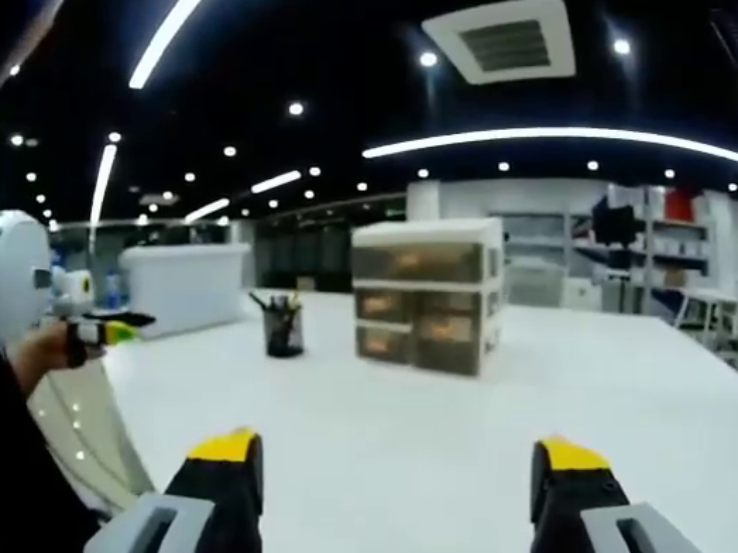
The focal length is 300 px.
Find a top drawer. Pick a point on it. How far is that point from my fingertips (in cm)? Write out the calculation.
Where the fingertips would meet: at (427, 424), depth ≈ 12.8 cm
Top drawer: at (443, 263), depth ≈ 43.5 cm
Ahead = object depth − fingertip depth = 43.5 − 12.8 = 30.7 cm
Right of the fingertips ≈ 4.9 cm
Down from the fingertips ≈ -11.3 cm
Straight-line distance = √(ahead² + right² + down²) = √(30.7² + 4.9² + (-11.3)²) = 33.1 cm
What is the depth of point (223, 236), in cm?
552.7
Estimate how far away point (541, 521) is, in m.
0.06
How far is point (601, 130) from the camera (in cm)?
252.4
